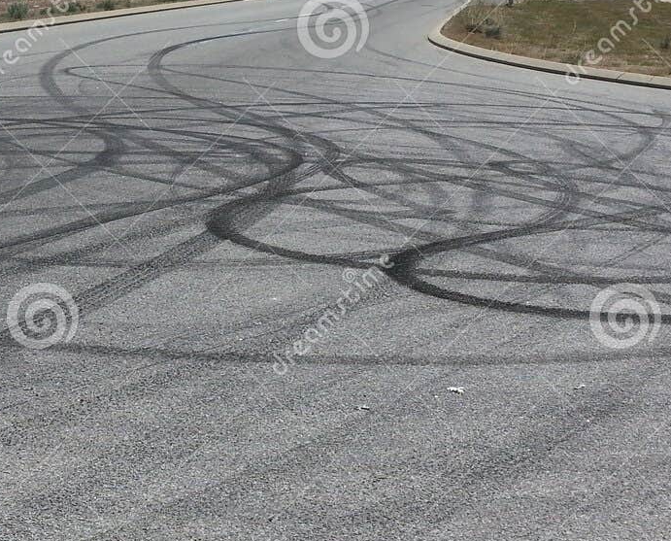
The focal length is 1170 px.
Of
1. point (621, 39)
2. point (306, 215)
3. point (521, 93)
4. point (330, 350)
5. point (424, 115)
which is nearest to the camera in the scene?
point (330, 350)

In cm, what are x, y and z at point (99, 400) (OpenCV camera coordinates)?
(-116, 64, 573)

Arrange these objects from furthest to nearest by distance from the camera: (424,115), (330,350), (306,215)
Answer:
(424,115) → (306,215) → (330,350)

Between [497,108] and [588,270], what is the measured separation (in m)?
9.37

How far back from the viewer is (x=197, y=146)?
13189 mm

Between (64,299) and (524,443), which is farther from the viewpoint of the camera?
(64,299)

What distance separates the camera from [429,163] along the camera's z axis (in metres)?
12.7

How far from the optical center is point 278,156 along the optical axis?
1270cm

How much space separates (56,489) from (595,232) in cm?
620

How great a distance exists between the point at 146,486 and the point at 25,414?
97 centimetres

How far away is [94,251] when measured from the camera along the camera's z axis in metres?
8.53

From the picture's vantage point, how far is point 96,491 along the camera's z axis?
15.6 ft

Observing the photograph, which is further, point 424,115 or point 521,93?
point 521,93

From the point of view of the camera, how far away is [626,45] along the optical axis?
3106cm

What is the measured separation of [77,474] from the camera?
4.89 metres

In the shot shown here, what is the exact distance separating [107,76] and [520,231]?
39.5ft

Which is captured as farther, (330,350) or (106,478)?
(330,350)

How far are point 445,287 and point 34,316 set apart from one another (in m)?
2.77

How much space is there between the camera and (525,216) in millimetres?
10384

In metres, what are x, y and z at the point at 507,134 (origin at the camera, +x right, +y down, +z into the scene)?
(2.14, -1.72, 15.07)

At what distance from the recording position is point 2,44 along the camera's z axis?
86.7ft

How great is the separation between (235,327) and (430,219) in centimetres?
344

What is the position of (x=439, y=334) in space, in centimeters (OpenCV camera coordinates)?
(60, 37, 706)
